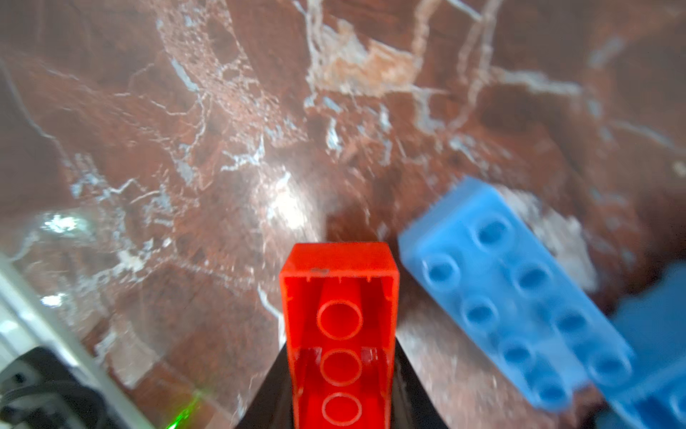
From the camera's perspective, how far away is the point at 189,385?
0.134 meters

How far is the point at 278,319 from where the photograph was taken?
0.364ft

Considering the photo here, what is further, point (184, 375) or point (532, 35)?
point (184, 375)

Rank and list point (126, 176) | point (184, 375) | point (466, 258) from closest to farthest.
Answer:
point (466, 258)
point (126, 176)
point (184, 375)

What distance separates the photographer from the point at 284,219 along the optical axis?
3.84 inches

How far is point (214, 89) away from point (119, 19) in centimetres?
4.3

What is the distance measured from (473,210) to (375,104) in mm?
44

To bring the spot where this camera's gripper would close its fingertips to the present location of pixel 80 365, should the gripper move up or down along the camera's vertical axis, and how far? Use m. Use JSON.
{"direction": "down", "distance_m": 0.035}

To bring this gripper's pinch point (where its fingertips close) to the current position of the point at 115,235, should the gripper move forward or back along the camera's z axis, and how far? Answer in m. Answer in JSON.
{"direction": "forward", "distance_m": 0.022}

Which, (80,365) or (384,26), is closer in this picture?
(384,26)

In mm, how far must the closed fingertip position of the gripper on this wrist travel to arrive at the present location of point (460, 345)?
49

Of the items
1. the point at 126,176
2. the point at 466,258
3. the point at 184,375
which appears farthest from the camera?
the point at 184,375

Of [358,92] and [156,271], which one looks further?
[156,271]

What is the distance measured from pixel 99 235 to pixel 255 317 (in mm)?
87

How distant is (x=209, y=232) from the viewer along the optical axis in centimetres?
10.6

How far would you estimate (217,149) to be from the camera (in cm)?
9.5

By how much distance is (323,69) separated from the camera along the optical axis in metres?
0.081

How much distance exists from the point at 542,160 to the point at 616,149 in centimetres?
1.9

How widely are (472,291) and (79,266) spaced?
7.29 inches

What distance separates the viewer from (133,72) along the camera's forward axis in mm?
93

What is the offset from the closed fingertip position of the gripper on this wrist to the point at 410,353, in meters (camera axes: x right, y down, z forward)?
(0.030, 0.005, 0.009)

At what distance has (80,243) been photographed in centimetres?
12.2

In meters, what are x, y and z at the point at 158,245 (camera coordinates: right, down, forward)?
(-0.086, 0.014, 0.113)

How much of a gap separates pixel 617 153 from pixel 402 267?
73mm

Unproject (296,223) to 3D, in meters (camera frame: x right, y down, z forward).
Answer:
(-0.018, 0.004, 0.097)

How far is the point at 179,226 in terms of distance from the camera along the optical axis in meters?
0.108

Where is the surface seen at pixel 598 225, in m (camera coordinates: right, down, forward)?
(0.083, 0.004, 0.078)
